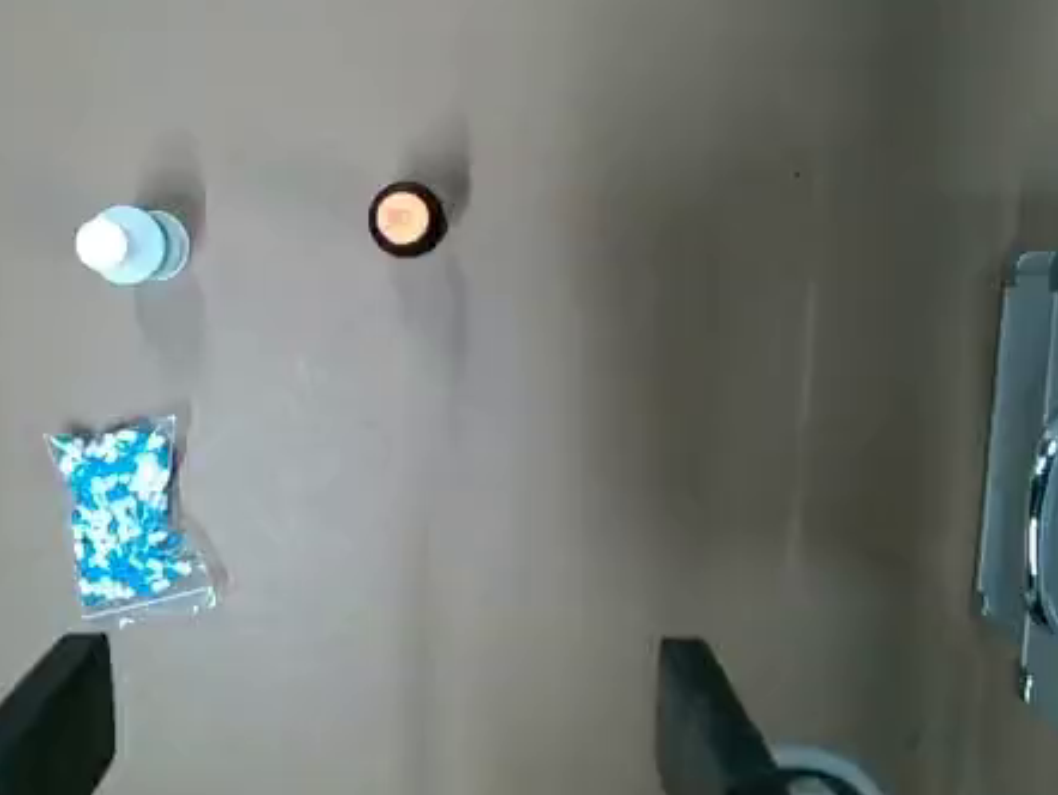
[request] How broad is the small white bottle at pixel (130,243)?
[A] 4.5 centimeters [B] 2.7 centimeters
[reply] [A]
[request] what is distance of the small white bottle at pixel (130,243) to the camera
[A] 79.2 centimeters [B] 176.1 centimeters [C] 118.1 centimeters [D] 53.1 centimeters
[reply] [D]
